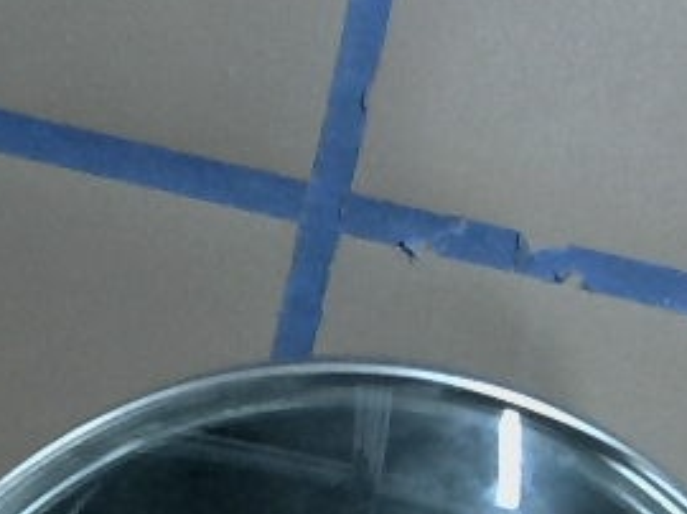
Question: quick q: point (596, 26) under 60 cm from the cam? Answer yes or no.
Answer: yes

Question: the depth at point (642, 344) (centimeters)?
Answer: 29.0

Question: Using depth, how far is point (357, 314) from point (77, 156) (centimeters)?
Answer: 7.6

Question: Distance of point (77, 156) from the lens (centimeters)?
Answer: 28.2

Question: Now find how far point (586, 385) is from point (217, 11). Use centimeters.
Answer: 12.6

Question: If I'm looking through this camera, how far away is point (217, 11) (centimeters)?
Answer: 28.7

